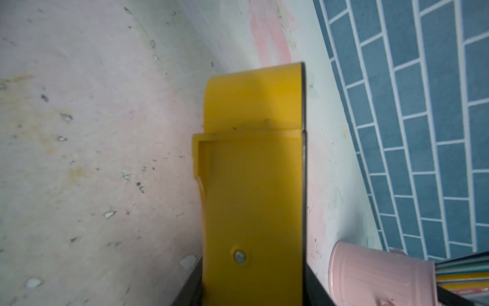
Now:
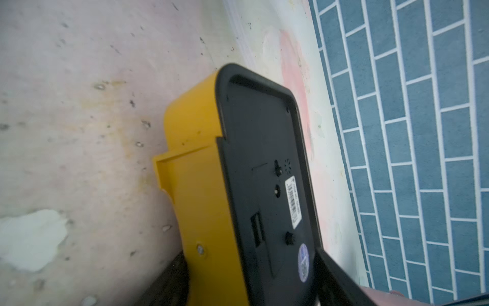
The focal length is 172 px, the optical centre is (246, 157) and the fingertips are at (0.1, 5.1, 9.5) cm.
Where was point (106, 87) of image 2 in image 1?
[7, 86]
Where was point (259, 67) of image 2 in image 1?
[216, 28]
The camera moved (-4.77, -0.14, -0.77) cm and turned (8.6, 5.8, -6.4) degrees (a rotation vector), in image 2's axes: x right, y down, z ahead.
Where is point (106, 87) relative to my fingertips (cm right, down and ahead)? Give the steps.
Same point in image 1: (7, 86)
Lens distortion: small
Corrected for the turn = (7, 86) rotated by (-8.6, -5.8, 6.4) degrees = (-23, 77)
Disparity in x = -23 − 106 = -129 px
Pixels from centre = -23 − 246 = -269 px
Depth = (focal length × move right − pixels from centre × move ahead) ÷ disparity = (172 × (-4.77) − (-269) × (-0.77)) ÷ (-129) = (-820.44 − 207.13) ÷ (-129) = -1027.57 ÷ (-129) = 8.0 cm
Right of the camera = (x − centre x) × depth ÷ focal length = (106 − 246) × 8.0 ÷ 172 = -6.5 cm
Down from the camera = (y − centre y) × depth ÷ focal length = (87 − 157) × 8.0 ÷ 172 = -3.3 cm
Offset = (right, down, depth) − fingertips = (-6.5, -3.3, 8.0) − (0.1, 5.1, 9.5) = (-6.6, -8.4, -1.5) cm
Would closing now pinch that exact spot? no
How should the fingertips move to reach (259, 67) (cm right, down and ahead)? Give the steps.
Same point in image 1: (216, 28)
Lens distortion: small
Corrected for the turn = (216, 28) rotated by (-8.6, -5.8, 6.4) degrees = (214, 59)
Disparity in x = 214 − 259 = -45 px
Pixels from centre = 214 − 246 = -32 px
Depth = (focal length × move right − pixels from centre × move ahead) ÷ disparity = (172 × (-4.77) − (-32) × (-0.77)) ÷ (-45) = (-820.44 − 24.64) ÷ (-45) = -845.08 ÷ (-45) = 18.8 cm
Right of the camera ≈ 1.5 cm
Down from the camera ≈ -9.3 cm
Offset = (right, down, depth) − fingertips = (1.5, -9.3, 18.8) − (0.1, 5.1, 9.5) = (1.4, -14.4, 9.3) cm
Would closing now pinch that exact spot? no
